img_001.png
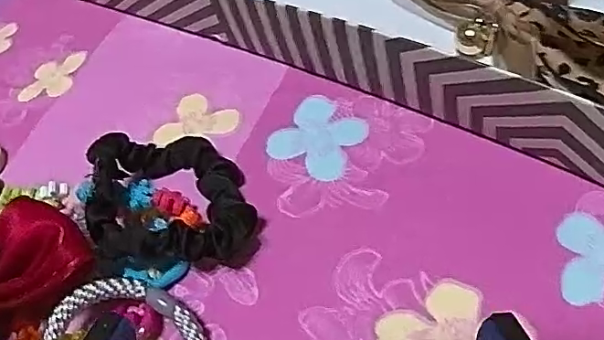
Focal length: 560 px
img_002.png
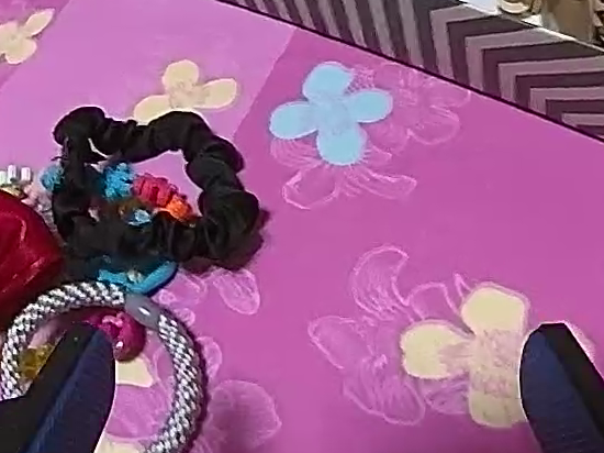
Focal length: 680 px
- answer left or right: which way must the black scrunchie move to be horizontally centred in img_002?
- right
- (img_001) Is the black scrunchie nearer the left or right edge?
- left
